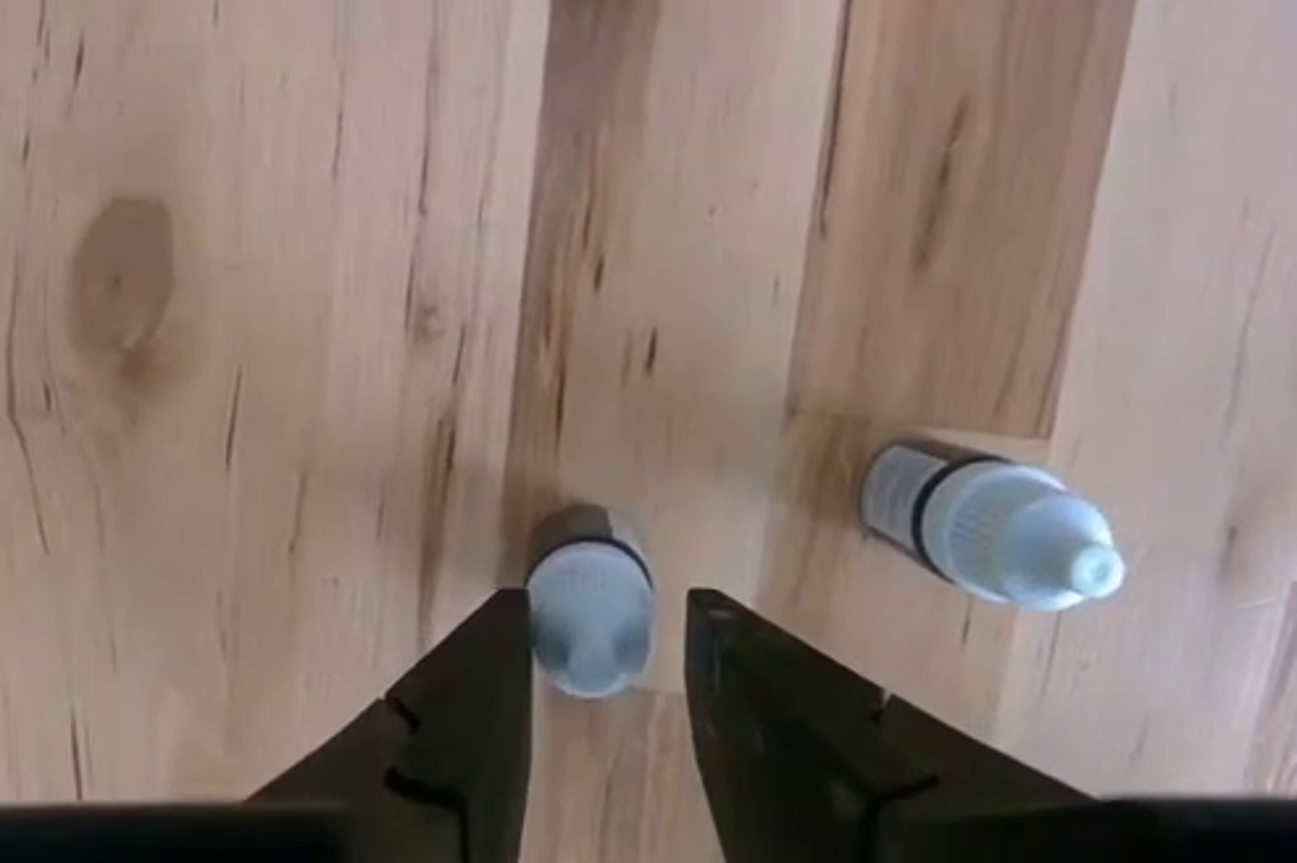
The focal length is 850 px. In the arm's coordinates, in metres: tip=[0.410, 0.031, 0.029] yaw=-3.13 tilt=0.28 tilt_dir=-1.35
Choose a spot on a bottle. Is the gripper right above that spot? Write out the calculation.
Bottle: pixel (979, 514)
Where the gripper would land: (609, 621)
Offset right in the image ≈ 0.046 m
Offset up in the image ≈ 0.014 m
Image right, in the arm's axes = (cos(yaw), sin(yaw)) = (cos(-3.13), sin(-3.13)) = (-1.000, -0.012)
Image up, in the arm's axes = (-sin(yaw), cos(yaw)) = (0.012, -1.000)
Move = offset right × image right + offset up × image up = 0.046 × (-1.000, -0.012) + 0.014 × (0.012, -1.000) = (-0.046, -0.015) m
Target = tip + move = (0.410, 0.031) + (-0.046, -0.015) = (0.364, 0.016) m
Distance to move = √((-0.046)² + (-0.015)²) = 0.048 m
Lined up (within 0.02 m)? 0.048 ≥ 0.02, so no
